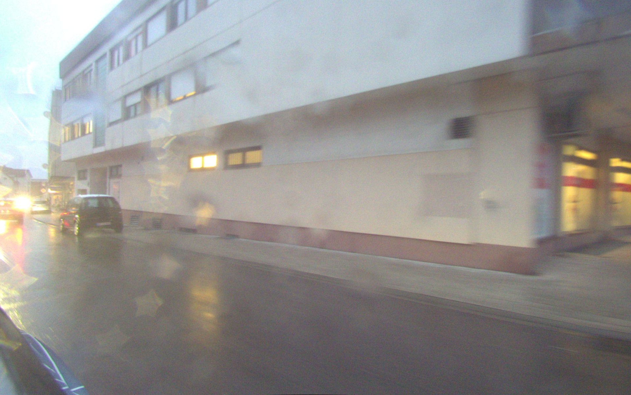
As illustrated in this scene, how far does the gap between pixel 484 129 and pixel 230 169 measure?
8.39 m

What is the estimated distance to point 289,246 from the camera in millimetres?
9556

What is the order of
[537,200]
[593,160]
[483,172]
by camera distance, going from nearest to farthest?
[537,200] → [483,172] → [593,160]

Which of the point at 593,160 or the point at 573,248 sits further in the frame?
the point at 593,160

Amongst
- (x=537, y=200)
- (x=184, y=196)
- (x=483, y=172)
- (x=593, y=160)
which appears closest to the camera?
(x=537, y=200)

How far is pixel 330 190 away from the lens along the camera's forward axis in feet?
29.1

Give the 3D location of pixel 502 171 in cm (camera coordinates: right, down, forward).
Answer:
(364, -47, 620)

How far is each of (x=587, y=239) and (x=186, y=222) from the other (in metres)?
14.0

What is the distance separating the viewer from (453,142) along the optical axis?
683 cm

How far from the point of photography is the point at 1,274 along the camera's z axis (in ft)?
21.3

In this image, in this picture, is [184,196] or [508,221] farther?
[184,196]

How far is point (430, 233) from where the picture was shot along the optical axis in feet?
23.3

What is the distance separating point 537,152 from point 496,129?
81cm

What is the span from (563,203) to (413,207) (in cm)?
394

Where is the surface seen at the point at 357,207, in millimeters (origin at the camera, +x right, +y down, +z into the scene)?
(1187, 264, 8333)

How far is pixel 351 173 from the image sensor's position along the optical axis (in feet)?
27.7

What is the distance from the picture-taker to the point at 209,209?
12.8 meters

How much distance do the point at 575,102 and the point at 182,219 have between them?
535 inches

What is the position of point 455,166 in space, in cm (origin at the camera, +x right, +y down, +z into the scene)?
(299, -60, 678)

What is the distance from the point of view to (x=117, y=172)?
19667 mm

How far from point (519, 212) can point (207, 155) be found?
1082cm

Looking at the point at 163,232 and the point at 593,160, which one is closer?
the point at 593,160

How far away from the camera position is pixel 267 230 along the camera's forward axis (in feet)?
34.7
